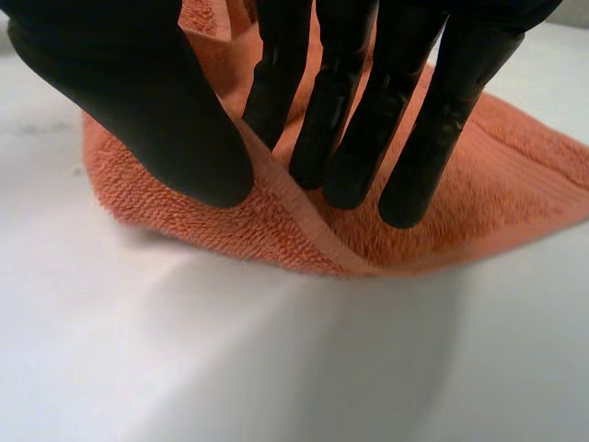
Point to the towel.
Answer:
(515,184)

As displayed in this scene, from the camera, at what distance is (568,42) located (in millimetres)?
447

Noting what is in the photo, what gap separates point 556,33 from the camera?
491mm
